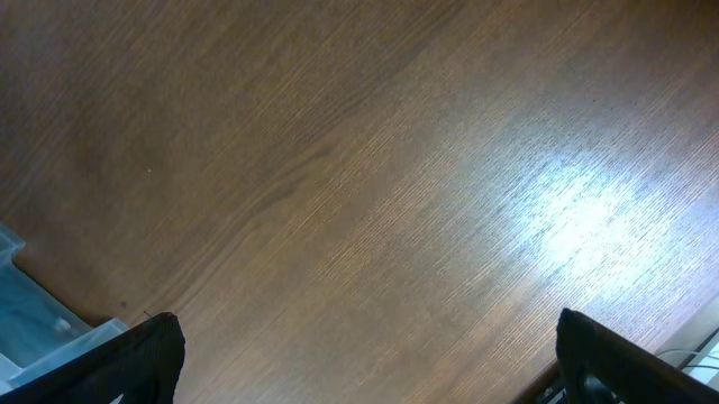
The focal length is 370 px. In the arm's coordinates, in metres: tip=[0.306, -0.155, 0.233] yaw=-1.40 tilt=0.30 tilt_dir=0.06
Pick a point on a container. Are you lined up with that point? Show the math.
Container: pixel (34, 330)
Spot straight below the gripper: (348, 204)
Error right in the picture ≈ -0.293 m
Error up in the picture ≈ -0.119 m
Picture right, in the arm's axes = (cos(yaw), sin(yaw)) = (cos(-1.40), sin(-1.40)) = (0.170, -0.985)
Picture up, in the arm's axes = (-sin(yaw), cos(yaw)) = (0.985, 0.170)
Move = error right * picture right + error up * picture up = -0.293 * (0.170, -0.985) + (-0.119) * (0.985, 0.170) = (-0.167, 0.268) m
Target = tip + move = (0.306, -0.155) + (-0.167, 0.268) = (0.139, 0.113) m
Distance to move = sqrt((-0.167)^2 + 0.268^2) = 0.316 m
Lined up (within 0.02 m)? 0.316 >= 0.02, so no
